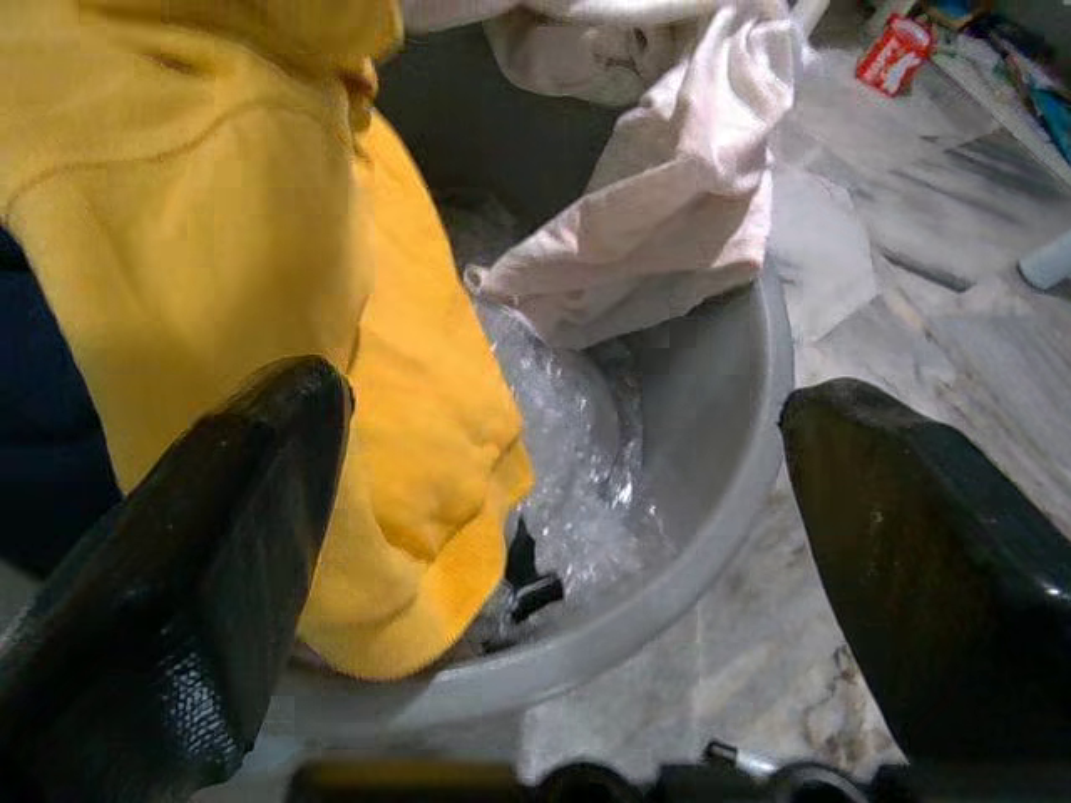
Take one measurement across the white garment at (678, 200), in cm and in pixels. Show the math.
True span ≈ 15.9 cm
Edges: (546, 340), (793, 80)
Apparent span = √((793 - 546)² + (340 - 80)²) = 359 px
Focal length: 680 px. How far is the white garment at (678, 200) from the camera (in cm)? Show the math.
Depth = focal length · true span / apparent span = 680 · 15.9 / 359 = 30.1 cm
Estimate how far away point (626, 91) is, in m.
0.319
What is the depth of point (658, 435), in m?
0.333
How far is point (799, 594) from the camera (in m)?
0.901
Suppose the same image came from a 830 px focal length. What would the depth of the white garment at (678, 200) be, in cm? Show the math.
Depth = focal length · true span / apparent span = 830 · 15.9 / 359 = 36.8 cm
